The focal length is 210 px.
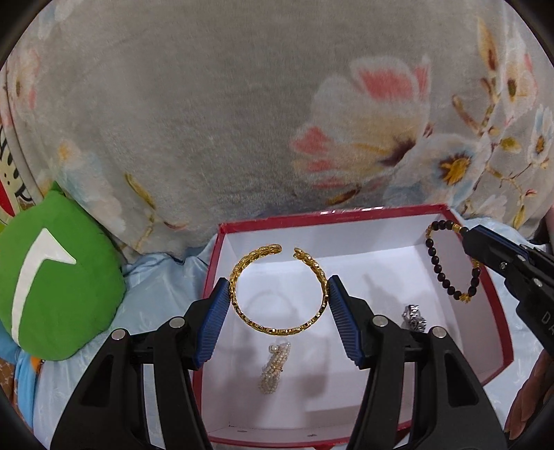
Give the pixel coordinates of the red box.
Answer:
(492,298)

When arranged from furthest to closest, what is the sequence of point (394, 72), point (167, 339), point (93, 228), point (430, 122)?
point (93, 228) → point (430, 122) → point (394, 72) → point (167, 339)

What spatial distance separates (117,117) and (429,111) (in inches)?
14.81

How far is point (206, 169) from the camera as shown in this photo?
0.252m

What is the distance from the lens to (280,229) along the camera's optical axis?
0.270 metres

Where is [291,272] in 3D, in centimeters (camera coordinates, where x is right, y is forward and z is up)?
(2.1, 30.6, -6.9)

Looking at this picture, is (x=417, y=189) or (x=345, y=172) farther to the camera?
(x=417, y=189)

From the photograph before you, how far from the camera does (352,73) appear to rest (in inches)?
6.43

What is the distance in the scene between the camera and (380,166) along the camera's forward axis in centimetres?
25.2

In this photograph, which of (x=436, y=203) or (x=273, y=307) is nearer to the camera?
(x=273, y=307)

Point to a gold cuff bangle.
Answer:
(277, 290)

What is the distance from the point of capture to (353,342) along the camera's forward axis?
0.072m

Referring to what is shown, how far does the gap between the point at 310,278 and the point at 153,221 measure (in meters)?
0.263

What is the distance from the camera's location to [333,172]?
0.261 m

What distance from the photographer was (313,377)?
0.644 feet

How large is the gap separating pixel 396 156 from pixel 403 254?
0.510 ft

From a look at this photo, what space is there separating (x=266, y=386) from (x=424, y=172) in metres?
0.356

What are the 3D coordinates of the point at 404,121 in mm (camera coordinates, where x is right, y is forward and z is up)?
(152, 199, 122)

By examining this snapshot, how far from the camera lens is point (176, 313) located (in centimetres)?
26.0
